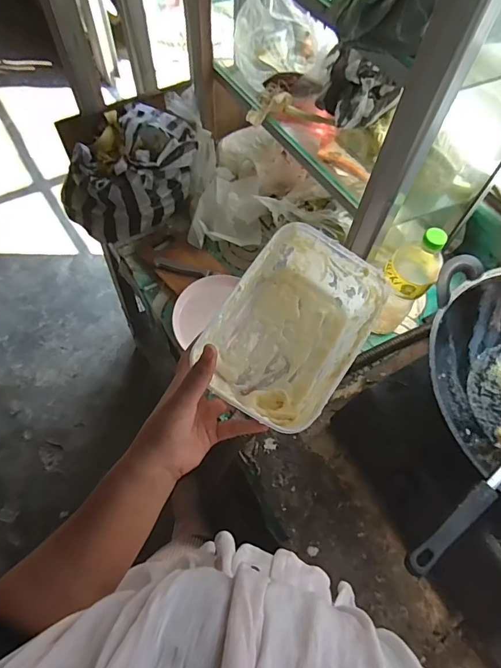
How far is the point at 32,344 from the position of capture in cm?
161.4

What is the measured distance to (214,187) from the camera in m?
0.863

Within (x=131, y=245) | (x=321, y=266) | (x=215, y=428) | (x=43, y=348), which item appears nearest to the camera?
(x=215, y=428)

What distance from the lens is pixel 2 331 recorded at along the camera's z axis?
1.668 meters

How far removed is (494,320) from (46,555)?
0.599m

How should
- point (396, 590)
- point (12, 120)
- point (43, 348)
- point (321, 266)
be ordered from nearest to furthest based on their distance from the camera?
point (321, 266) → point (396, 590) → point (43, 348) → point (12, 120)

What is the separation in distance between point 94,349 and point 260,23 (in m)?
1.175

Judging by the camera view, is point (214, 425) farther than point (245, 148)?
No

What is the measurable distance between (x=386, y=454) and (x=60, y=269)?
1.580 meters

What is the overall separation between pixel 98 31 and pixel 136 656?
8.578ft

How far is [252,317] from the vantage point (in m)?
0.496

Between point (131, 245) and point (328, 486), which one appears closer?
point (328, 486)

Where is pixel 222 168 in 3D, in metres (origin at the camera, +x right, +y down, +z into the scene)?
(-0.059, -0.338, 0.885)

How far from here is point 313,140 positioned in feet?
2.888

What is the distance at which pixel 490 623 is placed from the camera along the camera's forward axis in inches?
24.72

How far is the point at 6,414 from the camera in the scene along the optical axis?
4.787 feet

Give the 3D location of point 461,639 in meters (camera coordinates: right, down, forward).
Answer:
(0.298, 0.432, 0.588)

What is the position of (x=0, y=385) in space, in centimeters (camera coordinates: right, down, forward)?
(-91.8, 19.0, 151.5)

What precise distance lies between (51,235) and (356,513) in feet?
5.839

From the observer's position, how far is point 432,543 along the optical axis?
44.0 centimetres

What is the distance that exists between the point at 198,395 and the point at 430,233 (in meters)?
0.443

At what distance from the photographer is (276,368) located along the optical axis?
0.488m

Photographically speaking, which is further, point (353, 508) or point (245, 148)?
point (245, 148)
